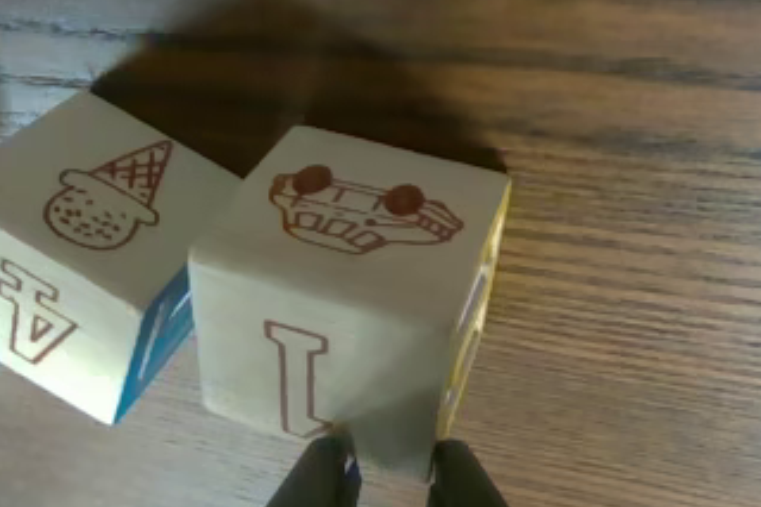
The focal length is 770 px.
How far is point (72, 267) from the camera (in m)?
0.093
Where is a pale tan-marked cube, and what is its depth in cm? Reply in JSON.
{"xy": [348, 253], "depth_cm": 8.5}
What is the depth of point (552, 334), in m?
0.112
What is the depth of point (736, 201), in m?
0.092
